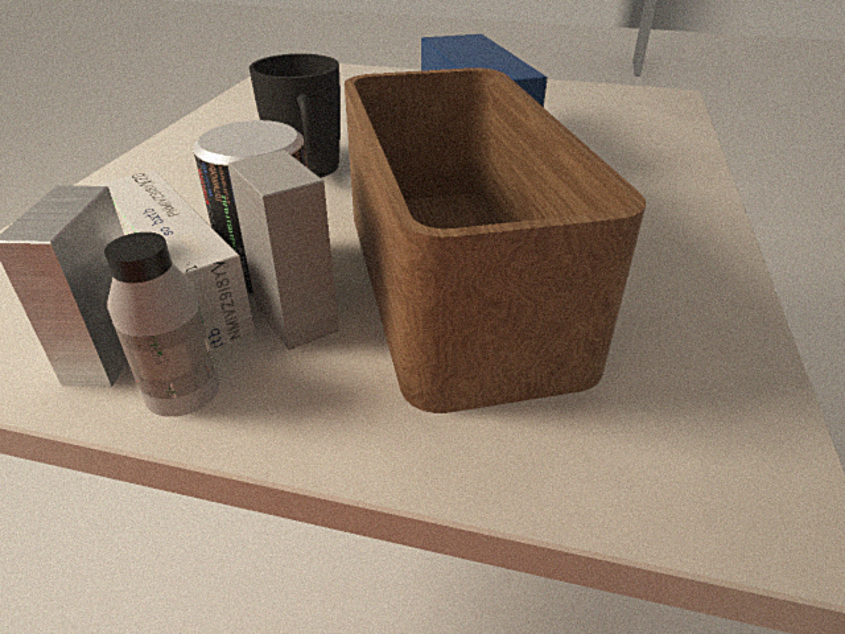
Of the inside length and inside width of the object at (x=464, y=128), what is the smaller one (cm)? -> 12 cm.
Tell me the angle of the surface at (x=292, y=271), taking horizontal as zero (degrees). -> 90 deg.
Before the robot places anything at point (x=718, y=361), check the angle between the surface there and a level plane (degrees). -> 0 deg.
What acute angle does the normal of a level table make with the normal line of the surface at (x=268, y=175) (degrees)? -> 0 deg.
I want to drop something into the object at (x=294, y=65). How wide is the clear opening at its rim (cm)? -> 8 cm.
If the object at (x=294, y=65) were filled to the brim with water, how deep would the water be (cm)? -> 10 cm.
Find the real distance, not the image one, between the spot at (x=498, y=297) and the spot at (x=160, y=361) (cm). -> 19 cm.
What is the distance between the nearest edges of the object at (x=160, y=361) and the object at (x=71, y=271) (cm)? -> 2 cm.
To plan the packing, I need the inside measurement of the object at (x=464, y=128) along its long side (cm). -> 26 cm.
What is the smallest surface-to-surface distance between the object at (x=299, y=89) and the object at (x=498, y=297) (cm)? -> 5 cm.
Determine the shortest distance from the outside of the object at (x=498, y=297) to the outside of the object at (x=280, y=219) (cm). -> 3 cm.
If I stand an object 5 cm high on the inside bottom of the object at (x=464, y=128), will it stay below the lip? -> Yes.
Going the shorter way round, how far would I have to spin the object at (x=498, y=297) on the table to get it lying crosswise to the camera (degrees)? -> 77 deg.
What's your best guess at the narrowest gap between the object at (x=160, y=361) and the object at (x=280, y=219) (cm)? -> 5 cm.
